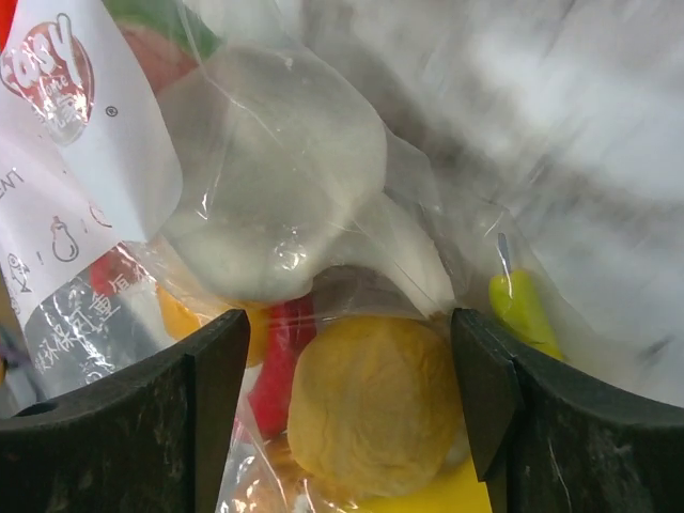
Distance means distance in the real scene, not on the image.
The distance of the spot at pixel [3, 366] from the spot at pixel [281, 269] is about 86 centimetres.
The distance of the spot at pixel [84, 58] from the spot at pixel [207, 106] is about 3 centimetres.
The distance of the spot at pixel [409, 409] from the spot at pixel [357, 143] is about 7 centimetres.
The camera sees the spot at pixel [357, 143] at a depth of 13 centimetres.
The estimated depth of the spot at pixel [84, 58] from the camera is 13 centimetres.
